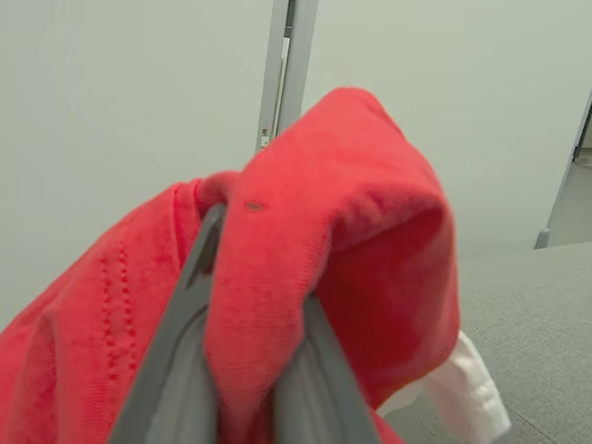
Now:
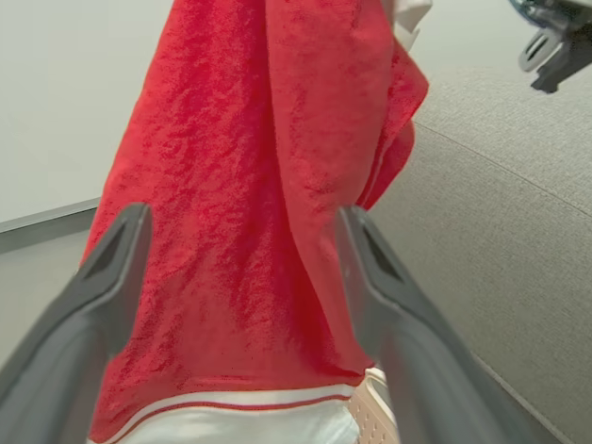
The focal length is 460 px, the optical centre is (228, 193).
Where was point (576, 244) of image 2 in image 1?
out of view
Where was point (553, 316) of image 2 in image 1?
out of view
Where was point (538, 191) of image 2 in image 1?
[541, 438]
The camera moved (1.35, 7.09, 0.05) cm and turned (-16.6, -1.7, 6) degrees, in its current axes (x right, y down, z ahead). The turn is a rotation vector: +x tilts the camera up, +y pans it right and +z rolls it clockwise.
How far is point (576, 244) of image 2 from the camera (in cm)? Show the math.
In image 1: out of view, so can't triangulate
Estimated depth ≈ 41.6 cm
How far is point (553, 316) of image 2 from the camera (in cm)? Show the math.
In image 1: out of view, so can't triangulate
Estimated depth ≈ 43.3 cm
